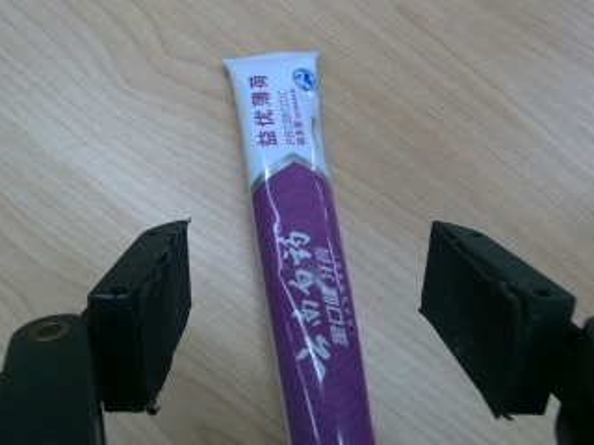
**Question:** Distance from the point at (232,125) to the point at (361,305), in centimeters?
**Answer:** 10.0 cm

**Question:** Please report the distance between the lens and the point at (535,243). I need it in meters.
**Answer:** 0.196 m

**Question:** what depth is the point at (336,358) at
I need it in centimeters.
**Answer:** 14.2 cm

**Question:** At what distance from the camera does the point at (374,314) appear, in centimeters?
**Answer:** 17.3 cm

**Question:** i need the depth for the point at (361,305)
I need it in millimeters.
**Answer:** 173 mm

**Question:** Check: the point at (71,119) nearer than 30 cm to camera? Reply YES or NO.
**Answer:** YES

